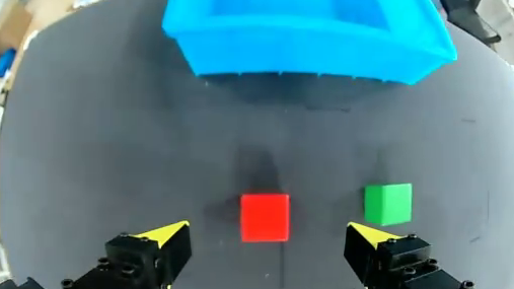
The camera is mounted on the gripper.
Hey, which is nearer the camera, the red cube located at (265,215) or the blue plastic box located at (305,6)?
The red cube
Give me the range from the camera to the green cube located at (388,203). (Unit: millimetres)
About 136 millimetres
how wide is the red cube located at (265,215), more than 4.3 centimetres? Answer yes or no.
No
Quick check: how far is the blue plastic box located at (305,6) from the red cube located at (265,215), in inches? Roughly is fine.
About 8 inches
